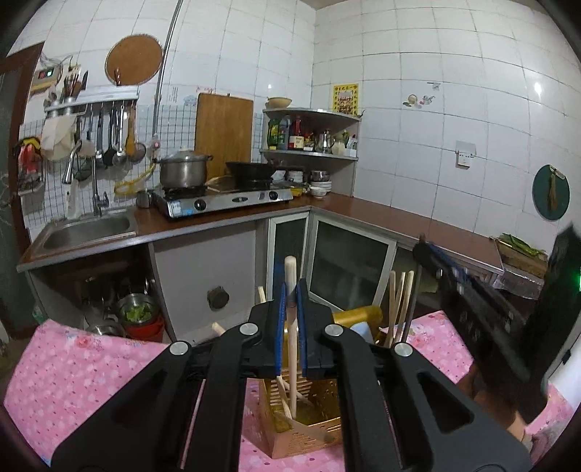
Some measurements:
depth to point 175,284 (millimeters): 897
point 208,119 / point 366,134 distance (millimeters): 1148
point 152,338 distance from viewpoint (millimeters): 857
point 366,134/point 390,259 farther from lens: point 366,134
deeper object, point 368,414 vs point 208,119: point 208,119
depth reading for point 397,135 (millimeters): 1372
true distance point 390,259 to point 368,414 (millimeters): 1085
